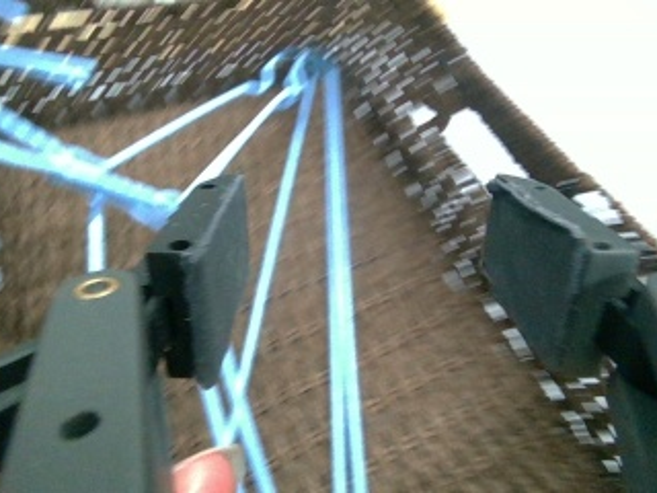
how much farther is point (x=395, y=292) compared to point (x=528, y=239) 7 in
Tell me if point (x=142, y=313) is nearer to the camera than 4.2 in. True or false? True
Point (x=629, y=366) vs point (x=183, y=77), which is nearer the lens? Point (x=629, y=366)
Please verify whether the lens is less than 6 in from point (x=471, y=387). True or false? False
What is the distance between the camera and point (x=15, y=360)? 3 in
Tell me the distance between point (x=142, y=313) and point (x=183, y=77). 12 in
